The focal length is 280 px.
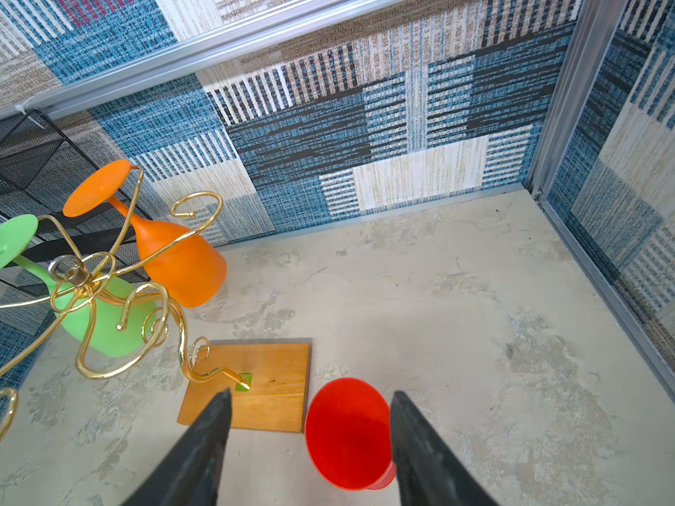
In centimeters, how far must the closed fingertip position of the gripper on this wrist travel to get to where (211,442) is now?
3.1

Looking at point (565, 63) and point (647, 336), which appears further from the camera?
point (565, 63)

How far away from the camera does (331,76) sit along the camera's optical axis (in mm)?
456

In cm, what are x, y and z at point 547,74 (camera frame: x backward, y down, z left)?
(-48.2, -26.4, -32.8)

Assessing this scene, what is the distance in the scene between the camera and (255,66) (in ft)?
1.424

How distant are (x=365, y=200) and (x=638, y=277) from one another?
44.0cm

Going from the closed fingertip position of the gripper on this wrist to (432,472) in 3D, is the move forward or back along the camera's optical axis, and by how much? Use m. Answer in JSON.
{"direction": "back", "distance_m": 0.026}

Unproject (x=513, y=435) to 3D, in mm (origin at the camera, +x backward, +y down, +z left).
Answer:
(-377, 211, -214)

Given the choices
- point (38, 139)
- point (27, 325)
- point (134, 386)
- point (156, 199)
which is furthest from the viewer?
point (27, 325)

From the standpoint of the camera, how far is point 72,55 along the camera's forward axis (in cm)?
39.0

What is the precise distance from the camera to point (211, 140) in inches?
20.37

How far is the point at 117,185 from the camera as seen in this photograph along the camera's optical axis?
9.94 inches

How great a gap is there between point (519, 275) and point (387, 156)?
30.0 centimetres

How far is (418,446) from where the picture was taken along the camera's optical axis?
2.97 inches

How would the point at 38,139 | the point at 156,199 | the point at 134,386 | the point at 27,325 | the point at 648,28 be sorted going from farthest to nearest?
the point at 27,325
the point at 156,199
the point at 134,386
the point at 38,139
the point at 648,28

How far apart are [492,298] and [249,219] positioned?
0.514 m

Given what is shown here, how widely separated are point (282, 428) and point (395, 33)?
561mm

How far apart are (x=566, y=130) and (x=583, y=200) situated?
0.115m

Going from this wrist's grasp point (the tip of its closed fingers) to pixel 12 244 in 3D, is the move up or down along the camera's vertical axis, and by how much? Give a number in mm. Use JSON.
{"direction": "up", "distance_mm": 57}

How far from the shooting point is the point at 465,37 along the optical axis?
43.4 centimetres

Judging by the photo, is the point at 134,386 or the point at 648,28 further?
the point at 134,386

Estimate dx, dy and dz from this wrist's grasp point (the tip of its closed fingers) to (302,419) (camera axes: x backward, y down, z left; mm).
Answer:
(-315, 175, 42)

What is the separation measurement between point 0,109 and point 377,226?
26.22 inches

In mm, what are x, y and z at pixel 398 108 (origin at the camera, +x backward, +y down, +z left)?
(-504, -236, -102)

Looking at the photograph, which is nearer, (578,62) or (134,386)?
(578,62)

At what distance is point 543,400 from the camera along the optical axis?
1.291 feet

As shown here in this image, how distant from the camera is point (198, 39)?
0.342m
